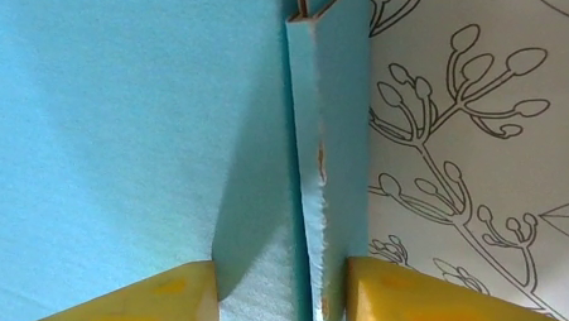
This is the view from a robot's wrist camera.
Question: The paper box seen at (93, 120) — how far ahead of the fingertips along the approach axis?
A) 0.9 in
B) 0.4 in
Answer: B) 0.4 in

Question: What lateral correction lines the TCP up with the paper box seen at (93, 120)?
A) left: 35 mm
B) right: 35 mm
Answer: A) left: 35 mm

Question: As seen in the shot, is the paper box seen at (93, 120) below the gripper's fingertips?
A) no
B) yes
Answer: A) no

